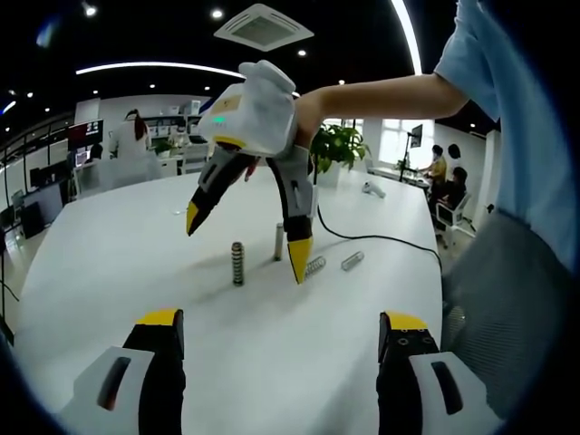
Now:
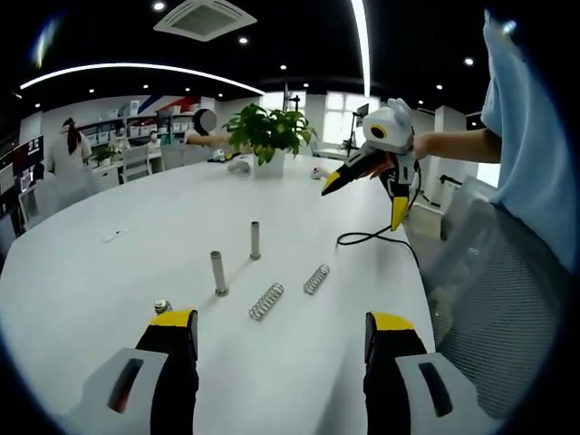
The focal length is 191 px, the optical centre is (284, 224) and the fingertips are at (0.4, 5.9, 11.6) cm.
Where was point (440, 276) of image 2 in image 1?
[457, 281]
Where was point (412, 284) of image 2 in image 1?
[432, 284]
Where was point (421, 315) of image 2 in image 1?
[435, 315]
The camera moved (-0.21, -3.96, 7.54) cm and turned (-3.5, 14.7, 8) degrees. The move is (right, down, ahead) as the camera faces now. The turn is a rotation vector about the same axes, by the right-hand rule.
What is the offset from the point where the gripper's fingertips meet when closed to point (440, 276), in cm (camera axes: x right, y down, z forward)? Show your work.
Match in image 1: (457, 281)
Lens distortion: too large to triangulate
Estimated depth ≈ 22.0 cm
Right of the camera ≈ 25.0 cm
Down from the camera ≈ 8.4 cm
Offset = (right, down, depth) − fingertips = (25.0, 8.4, 22.0) − (0.4, 5.9, 11.6) = (24.6, 2.5, 10.4) cm
Would the fingertips close on that exact spot? no
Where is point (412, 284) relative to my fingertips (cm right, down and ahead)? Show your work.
Match in image 1: (432, 284)
Lens distortion: too large to triangulate
Estimated depth ≈ 23.5 cm
Right of the camera ≈ 19.8 cm
Down from the camera ≈ 9.2 cm
Offset = (right, down, depth) − fingertips = (19.8, 9.2, 23.5) − (0.4, 5.9, 11.6) = (19.4, 3.3, 11.9) cm
Would the fingertips close on that exact spot? no
